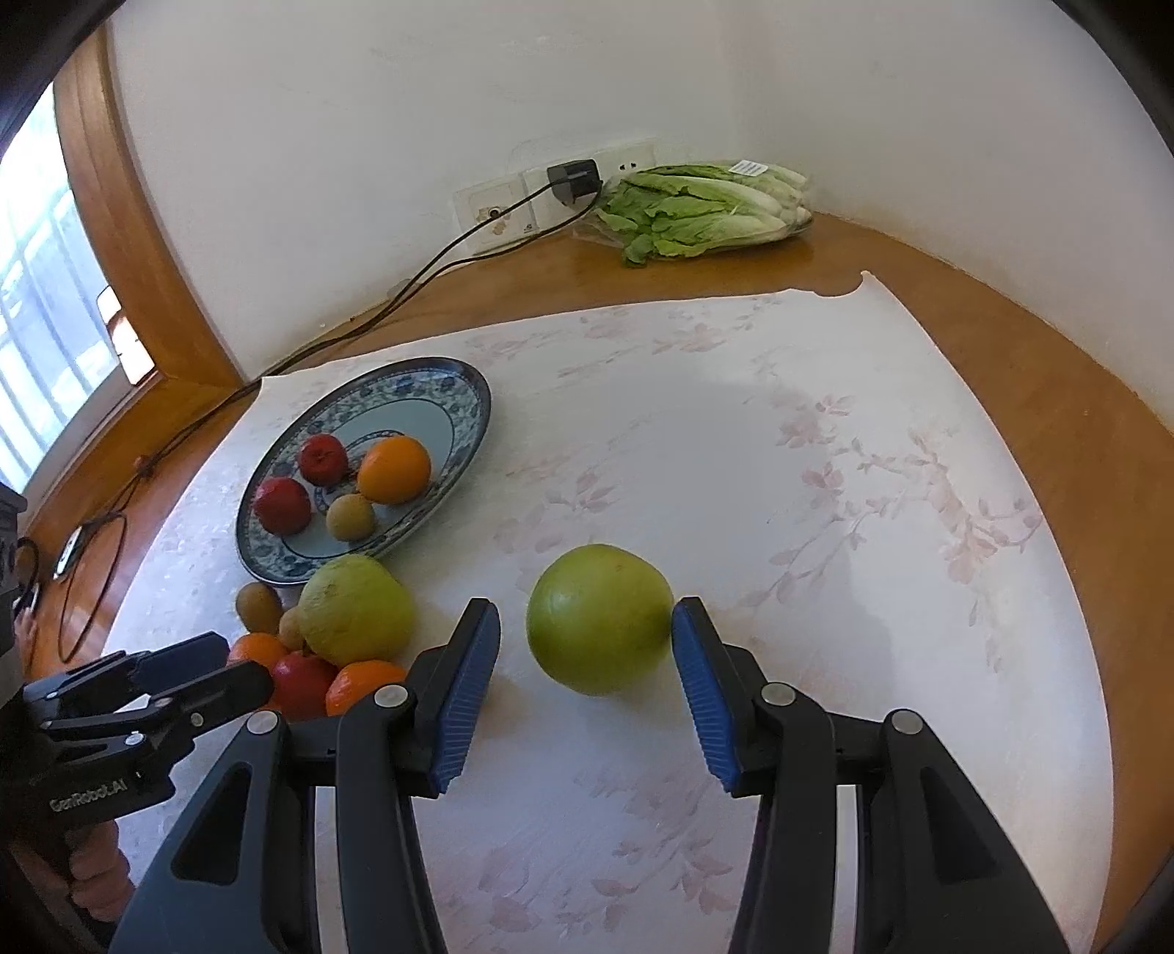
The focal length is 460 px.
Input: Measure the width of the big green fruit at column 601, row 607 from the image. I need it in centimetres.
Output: Approximately 4.0 centimetres.
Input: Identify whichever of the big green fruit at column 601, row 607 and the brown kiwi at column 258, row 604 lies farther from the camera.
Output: The brown kiwi is further away.
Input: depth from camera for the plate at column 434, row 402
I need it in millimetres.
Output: Maybe 265 millimetres.
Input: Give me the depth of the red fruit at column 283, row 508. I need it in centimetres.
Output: Looks like 20.3 centimetres.
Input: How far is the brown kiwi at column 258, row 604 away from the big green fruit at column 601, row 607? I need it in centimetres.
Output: About 16.9 centimetres, straight-line.
